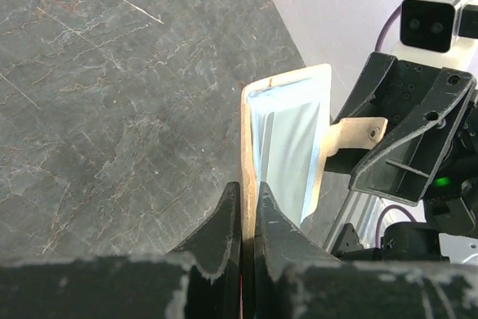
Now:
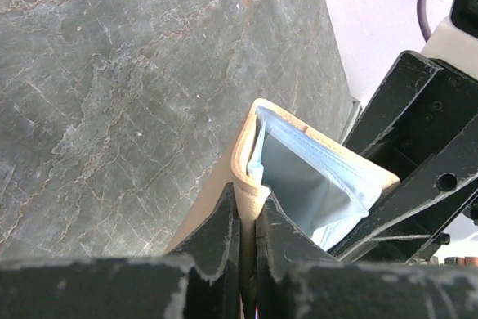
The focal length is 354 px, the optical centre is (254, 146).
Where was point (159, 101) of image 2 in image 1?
[171, 151]
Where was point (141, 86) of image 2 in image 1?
[158, 139]
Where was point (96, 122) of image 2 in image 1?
[124, 160]
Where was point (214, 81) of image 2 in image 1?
[216, 140]
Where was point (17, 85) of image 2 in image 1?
[75, 133]
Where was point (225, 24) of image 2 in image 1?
[223, 101]
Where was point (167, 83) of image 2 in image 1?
[178, 139]
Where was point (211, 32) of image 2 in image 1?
[211, 106]
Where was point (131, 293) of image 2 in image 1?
on the gripper
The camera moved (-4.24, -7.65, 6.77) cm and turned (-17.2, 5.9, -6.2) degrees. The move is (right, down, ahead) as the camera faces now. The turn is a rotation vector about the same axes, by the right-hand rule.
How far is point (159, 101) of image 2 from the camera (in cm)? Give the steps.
In image 1: (171, 151)
Lens distortion: small
With the camera's turn undone = (171, 151) rotated by (17.2, -5.9, 6.2) degrees = (132, 28)
Disparity in y = 28 - 101 = -73 px
Pixels from centre = 28 - 146 = -118 px
Depth = (focal length × move down - pixels from centre × move ahead) / disparity = (354 × (-7.65) - (-118) × 6.77) / (-73) = (-2708.1 - (-798.86)) / (-73) = -1909.24 / (-73) = 26.2 cm
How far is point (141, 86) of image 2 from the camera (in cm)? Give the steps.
In image 1: (158, 139)
Lens distortion: small
With the camera's turn undone = (158, 139) rotated by (17.2, -5.9, 6.2) degrees = (118, 13)
Disparity in y = 13 - 86 = -73 px
Pixels from centre = 13 - 146 = -133 px
Depth = (focal length × move down - pixels from centre × move ahead) / disparity = (354 × (-7.65) - (-133) × 6.77) / (-73) = (-2708.1 - (-900.41)) / (-73) = -1807.69 / (-73) = 24.8 cm
